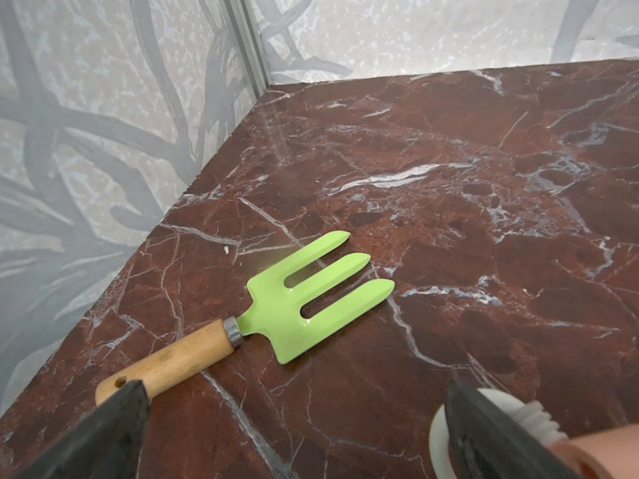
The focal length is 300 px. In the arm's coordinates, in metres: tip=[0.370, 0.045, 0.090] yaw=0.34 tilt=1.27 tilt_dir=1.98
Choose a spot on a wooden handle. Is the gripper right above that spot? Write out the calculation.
Wooden handle: pixel (178, 359)
Going straight down, the gripper lands at: (333, 452)
Offset right in the picture ≈ -0.087 m
Offset up in the picture ≈ 0.043 m
Picture right, in the arm's axes = (cos(yaw), sin(yaw)) = (cos(0.34), sin(0.34)) = (0.943, 0.333)
Picture up, in the arm's axes = (-sin(yaw), cos(yaw)) = (-0.333, 0.943)
Move = offset right × picture right + offset up × picture up = -0.087 × (0.943, 0.333) + 0.043 × (-0.333, 0.943) = (-0.096, 0.012) m
New position = tip + move = (0.370, 0.045) + (-0.096, 0.012) = (0.274, 0.057) m
Length of the move = √((-0.096)² + 0.012²) = 0.097 m
Lined up (within 0.02 m)? 0.097 ≥ 0.02, so no
